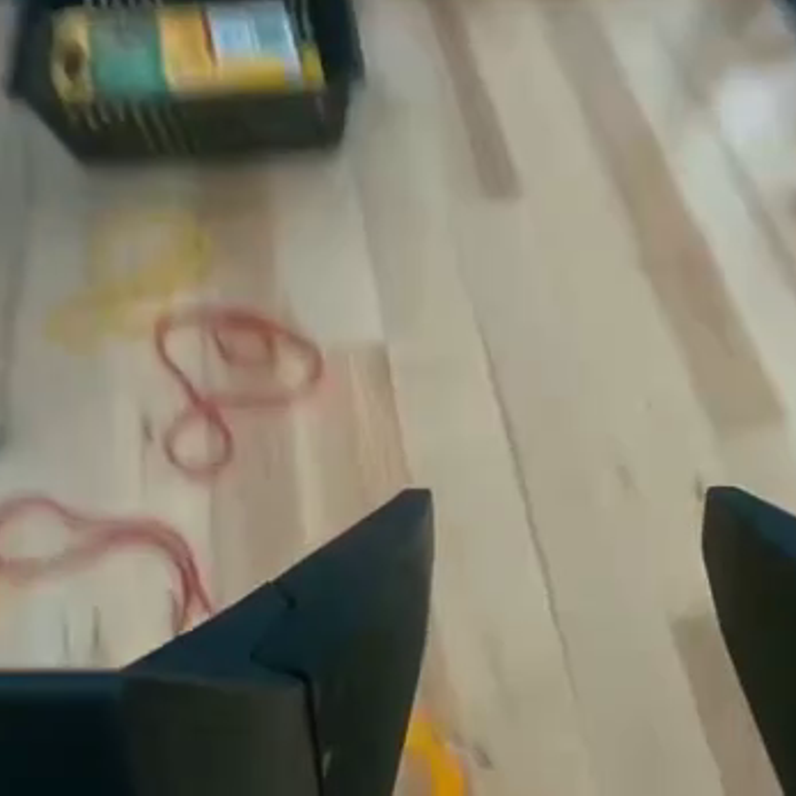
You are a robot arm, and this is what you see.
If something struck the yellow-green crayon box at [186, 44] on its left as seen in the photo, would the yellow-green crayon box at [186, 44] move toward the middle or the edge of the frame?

The middle.

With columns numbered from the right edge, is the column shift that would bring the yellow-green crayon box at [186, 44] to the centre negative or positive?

Negative.

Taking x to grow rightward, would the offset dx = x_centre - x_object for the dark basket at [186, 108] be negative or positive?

Positive.

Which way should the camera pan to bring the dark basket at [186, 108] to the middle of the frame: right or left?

Left.

